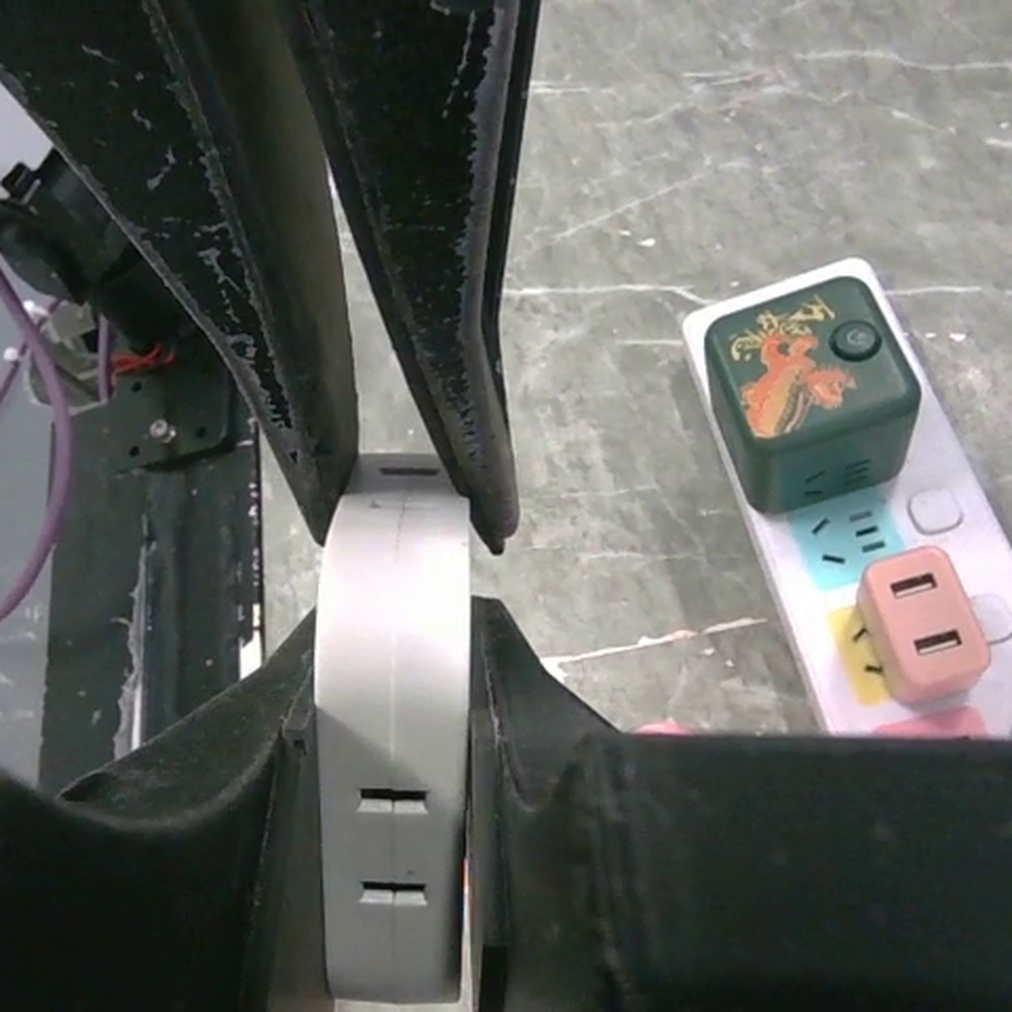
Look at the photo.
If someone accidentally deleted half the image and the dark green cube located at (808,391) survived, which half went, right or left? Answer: left
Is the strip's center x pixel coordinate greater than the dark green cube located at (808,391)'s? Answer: yes
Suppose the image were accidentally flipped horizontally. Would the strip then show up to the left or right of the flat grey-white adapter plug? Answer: left
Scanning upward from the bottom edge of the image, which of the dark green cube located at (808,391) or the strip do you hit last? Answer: the dark green cube
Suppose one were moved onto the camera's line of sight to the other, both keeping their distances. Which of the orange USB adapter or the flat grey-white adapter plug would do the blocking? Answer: the flat grey-white adapter plug
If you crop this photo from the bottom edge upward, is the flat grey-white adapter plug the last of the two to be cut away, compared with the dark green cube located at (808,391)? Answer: no
